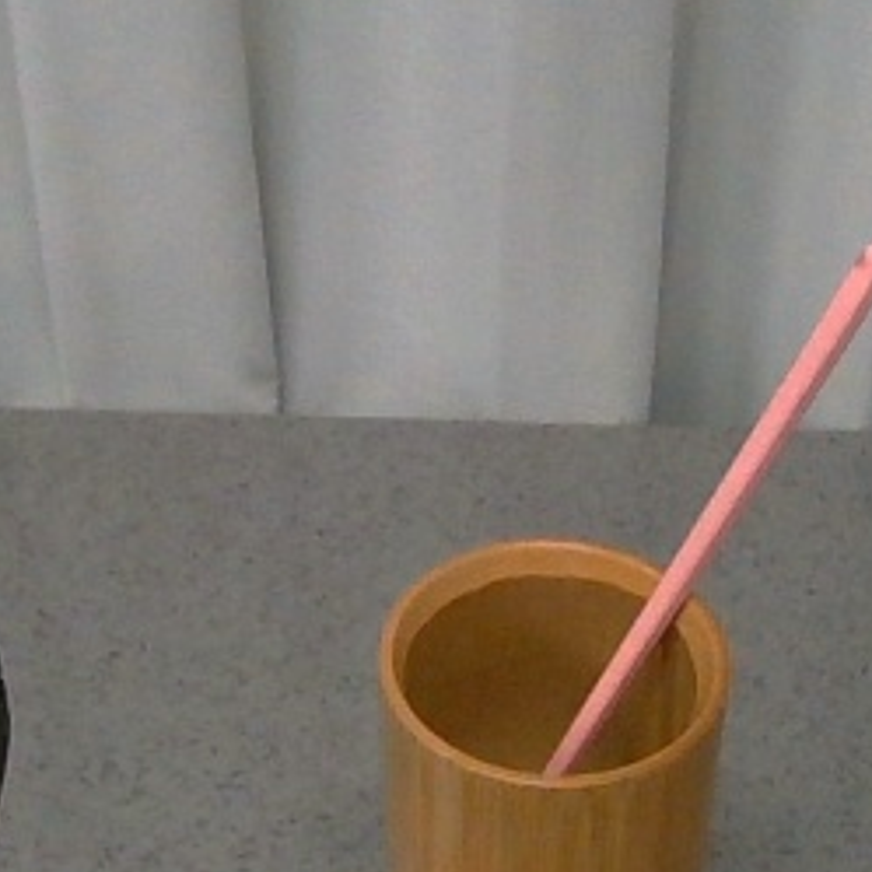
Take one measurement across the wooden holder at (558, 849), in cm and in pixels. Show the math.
Actual span ≈ 7.1 cm
Edge pixels: (390, 835), (705, 835)
Span in the image = 705 - 390 = 315 px
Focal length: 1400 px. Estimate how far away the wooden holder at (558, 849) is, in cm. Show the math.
Depth = focal length * actual span / span in the image = 1400 * 7.1 / 315 = 31.6 cm
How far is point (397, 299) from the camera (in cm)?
61.3
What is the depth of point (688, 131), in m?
0.589
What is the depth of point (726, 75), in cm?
57.7
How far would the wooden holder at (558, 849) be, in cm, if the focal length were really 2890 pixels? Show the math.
Depth = focal length * actual span / span in the image = 2890 * 7.1 / 315 = 65.1 cm
